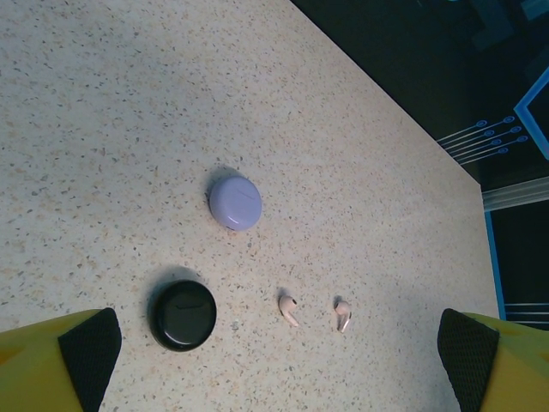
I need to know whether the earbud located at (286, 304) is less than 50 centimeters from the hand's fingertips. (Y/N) Y.
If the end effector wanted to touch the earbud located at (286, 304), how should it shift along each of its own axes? 0.7 centimeters right, then 14.7 centimeters down, then 16.4 centimeters forward.
